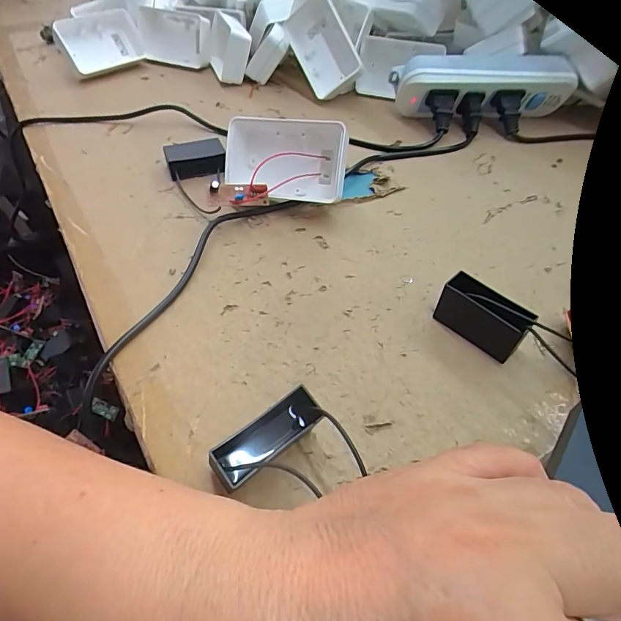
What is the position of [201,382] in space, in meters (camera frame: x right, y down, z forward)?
(-0.058, 0.038, 0.223)

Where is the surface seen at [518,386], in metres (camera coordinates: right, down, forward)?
(0.113, 0.041, 0.228)

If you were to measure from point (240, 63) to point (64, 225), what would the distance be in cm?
32.5

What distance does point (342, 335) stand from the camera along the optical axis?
24.7 centimetres

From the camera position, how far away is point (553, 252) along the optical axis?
0.301 meters

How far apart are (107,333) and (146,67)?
441 millimetres

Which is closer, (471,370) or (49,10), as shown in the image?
(471,370)

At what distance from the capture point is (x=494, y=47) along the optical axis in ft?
1.342

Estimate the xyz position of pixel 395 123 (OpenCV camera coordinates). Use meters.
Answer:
(0.090, -0.199, 0.445)

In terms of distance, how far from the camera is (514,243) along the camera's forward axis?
1.010ft

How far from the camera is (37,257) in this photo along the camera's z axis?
708 millimetres

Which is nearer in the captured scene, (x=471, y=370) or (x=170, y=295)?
(x=471, y=370)

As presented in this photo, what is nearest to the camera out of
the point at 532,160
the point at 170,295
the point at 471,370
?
the point at 471,370

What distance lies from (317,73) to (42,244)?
0.573 m

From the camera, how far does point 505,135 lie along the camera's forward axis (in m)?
0.417

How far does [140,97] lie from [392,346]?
465 millimetres

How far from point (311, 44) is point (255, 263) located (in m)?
0.320

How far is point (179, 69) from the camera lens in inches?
20.52

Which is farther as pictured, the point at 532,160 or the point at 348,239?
the point at 532,160

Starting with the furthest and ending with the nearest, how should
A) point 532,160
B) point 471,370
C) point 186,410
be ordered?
point 532,160, point 471,370, point 186,410

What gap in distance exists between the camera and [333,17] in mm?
440

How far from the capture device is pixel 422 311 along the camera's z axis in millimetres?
261

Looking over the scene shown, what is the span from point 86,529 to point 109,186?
30.8cm
